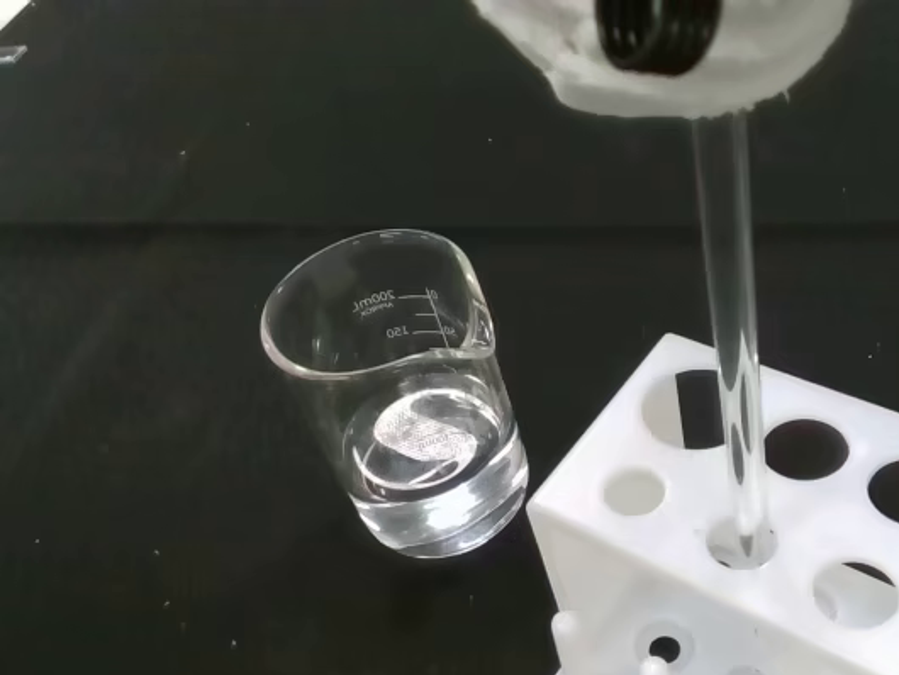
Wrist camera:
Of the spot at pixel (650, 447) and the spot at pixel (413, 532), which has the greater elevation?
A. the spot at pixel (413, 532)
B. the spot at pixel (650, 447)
B
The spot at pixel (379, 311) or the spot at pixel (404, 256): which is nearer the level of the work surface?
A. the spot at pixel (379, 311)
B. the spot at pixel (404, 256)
A
